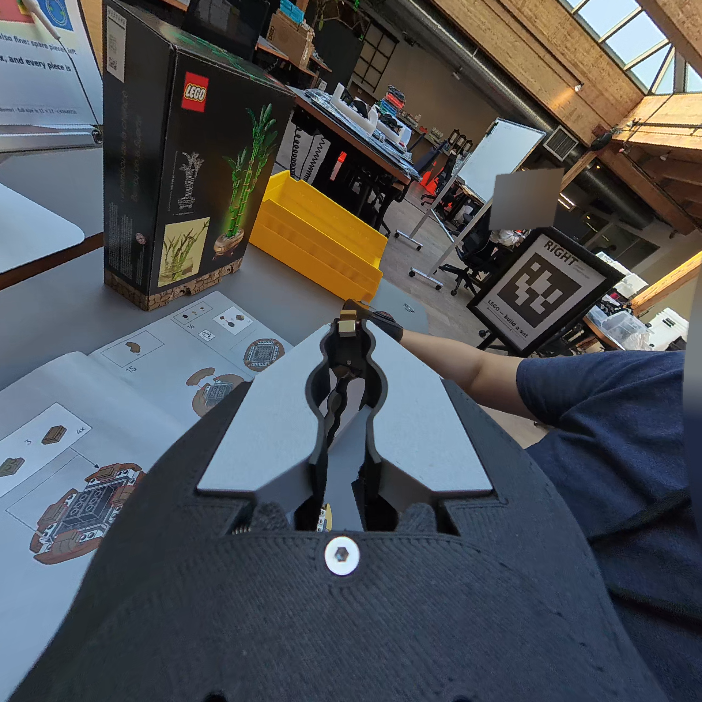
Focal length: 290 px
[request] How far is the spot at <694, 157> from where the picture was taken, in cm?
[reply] roughly 473.1 cm
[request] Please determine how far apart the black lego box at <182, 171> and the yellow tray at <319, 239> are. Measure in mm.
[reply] roughly 295 mm
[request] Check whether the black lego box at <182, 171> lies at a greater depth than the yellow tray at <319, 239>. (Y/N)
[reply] N
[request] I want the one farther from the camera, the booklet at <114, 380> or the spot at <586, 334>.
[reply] the spot at <586, 334>
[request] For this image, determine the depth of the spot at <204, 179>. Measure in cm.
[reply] roughly 30.8 cm
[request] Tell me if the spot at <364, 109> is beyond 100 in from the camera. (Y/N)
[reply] N
